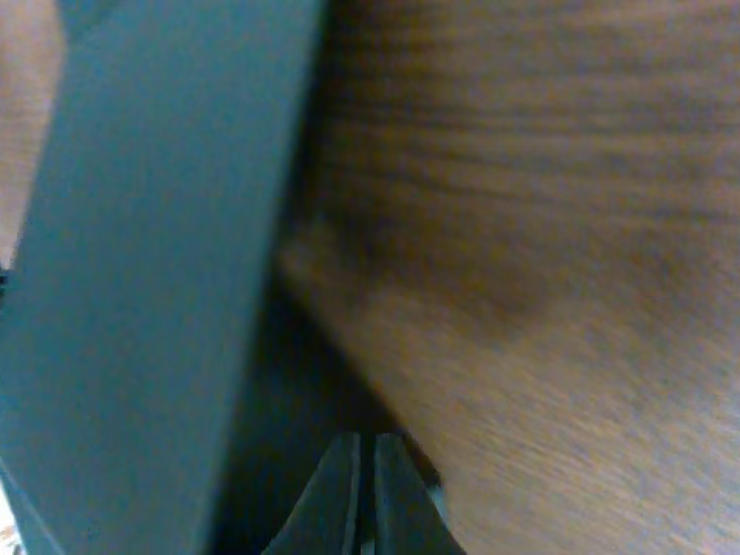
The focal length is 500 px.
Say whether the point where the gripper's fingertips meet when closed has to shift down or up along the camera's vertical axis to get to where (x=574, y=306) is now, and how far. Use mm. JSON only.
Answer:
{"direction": "up", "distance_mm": 29}

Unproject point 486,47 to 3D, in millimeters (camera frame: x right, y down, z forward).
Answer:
(24, -48, 103)

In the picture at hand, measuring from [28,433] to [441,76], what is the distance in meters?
0.175

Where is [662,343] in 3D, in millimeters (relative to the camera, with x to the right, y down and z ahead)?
(56, 12, 95)

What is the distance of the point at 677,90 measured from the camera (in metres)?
0.083

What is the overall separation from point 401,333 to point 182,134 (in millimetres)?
90

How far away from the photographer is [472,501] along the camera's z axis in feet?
0.458

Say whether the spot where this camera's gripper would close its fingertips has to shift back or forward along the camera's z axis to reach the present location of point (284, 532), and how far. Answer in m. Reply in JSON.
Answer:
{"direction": "back", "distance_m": 0.036}

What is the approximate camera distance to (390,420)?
154mm

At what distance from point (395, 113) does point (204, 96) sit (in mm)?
63

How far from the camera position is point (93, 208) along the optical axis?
182mm

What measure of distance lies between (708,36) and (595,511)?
98mm

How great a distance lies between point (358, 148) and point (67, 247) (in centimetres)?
12.5

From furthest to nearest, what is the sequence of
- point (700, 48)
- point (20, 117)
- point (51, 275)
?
point (20, 117)
point (51, 275)
point (700, 48)

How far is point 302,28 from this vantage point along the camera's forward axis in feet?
0.414

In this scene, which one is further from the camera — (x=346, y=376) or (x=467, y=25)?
(x=346, y=376)

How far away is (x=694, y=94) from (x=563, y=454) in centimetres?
7.9

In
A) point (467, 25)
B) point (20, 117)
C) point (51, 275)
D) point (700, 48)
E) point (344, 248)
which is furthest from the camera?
point (20, 117)

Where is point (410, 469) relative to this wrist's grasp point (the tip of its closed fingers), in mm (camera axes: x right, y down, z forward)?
(7, -5, -19)

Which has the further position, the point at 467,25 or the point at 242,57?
the point at 242,57

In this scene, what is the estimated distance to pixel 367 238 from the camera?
14.1cm

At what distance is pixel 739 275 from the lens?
84 mm

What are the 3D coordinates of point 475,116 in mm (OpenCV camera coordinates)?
(23, -35, 109)

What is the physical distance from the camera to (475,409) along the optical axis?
0.428 ft

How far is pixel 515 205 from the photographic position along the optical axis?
0.108 metres

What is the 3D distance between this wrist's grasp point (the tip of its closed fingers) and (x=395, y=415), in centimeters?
5.9

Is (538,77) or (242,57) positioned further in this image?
(242,57)
